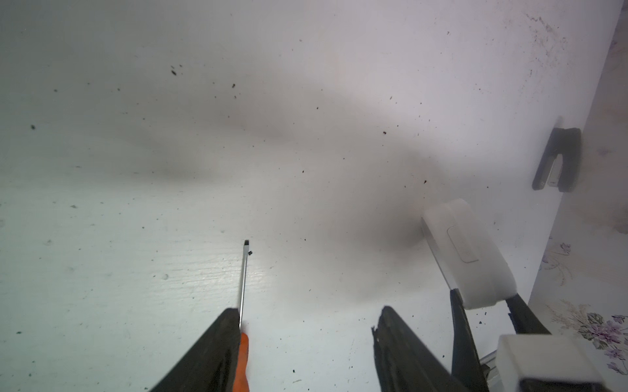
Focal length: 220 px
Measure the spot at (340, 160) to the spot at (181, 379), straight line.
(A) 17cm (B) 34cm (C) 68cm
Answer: (A)
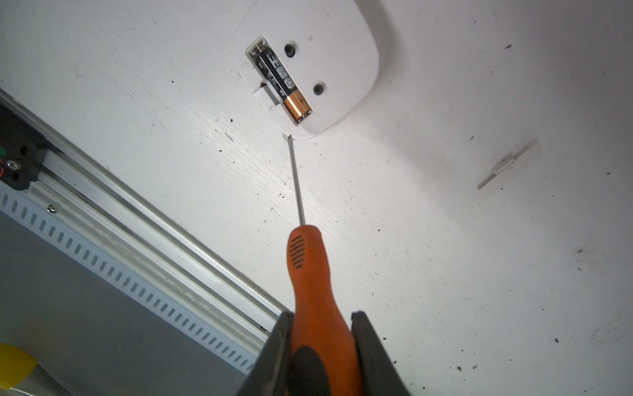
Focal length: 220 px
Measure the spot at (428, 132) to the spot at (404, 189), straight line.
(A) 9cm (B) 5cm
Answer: (B)
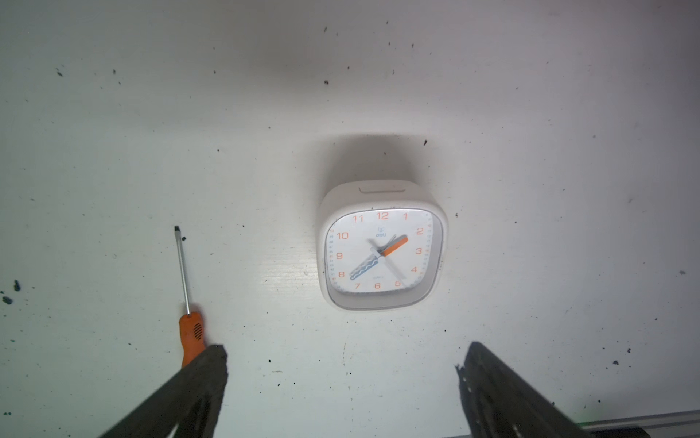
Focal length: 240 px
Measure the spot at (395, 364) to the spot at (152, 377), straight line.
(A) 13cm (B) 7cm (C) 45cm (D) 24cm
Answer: (D)
